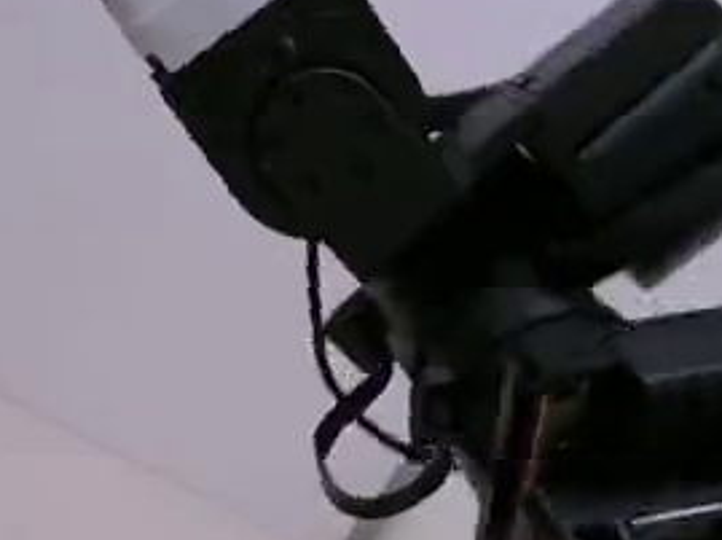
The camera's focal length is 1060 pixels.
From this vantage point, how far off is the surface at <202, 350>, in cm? About 88.8 cm.
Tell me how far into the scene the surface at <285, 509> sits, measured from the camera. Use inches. About 37.6 in.
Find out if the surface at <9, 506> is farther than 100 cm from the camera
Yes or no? No.
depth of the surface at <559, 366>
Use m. About 0.231 m.
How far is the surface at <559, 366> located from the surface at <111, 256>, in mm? About 661 mm.
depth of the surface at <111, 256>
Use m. About 0.845 m.
